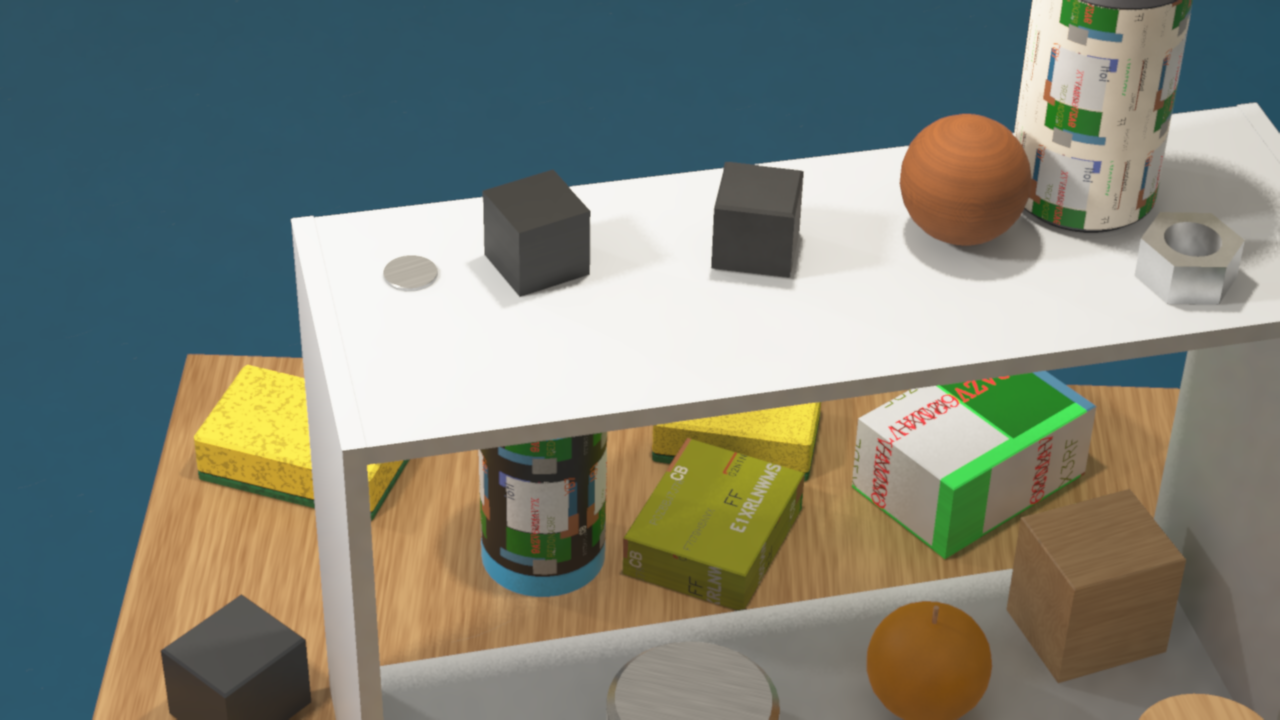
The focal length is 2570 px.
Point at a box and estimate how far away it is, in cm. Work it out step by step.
Pixel: (713, 524)
Edge pixels: (646, 502), (780, 545)
Apparent size = √((780 - 646)² + (545 - 502)²) = 141 px
Actual size ≈ 7.6 cm
Distance from the camera = focal length × actual size / apparent size = 2570 × 7.6 / 141 = 138.5 cm
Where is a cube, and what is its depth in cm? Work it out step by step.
Pixel: (757, 219)
Edge pixels: (750, 273), (762, 166)
Apparent size = √((762 - 750)² + (273 - 166)²) = 108 px
Actual size ≈ 4.6 cm
Distance from the camera = focal length × actual size / apparent size = 2570 × 4.6 / 108 = 109.5 cm
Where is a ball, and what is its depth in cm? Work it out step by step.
Pixel: (965, 179)
Edge pixels: (919, 133), (1011, 225)
Apparent size = √((1011 - 919)² + (225 - 133)²) = 130 px
Actual size ≈ 5.5 cm
Distance from the camera = focal length × actual size / apparent size = 2570 × 5.5 / 130 = 108.7 cm
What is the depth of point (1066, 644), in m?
1.30
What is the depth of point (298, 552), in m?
1.39
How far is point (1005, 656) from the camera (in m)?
1.33
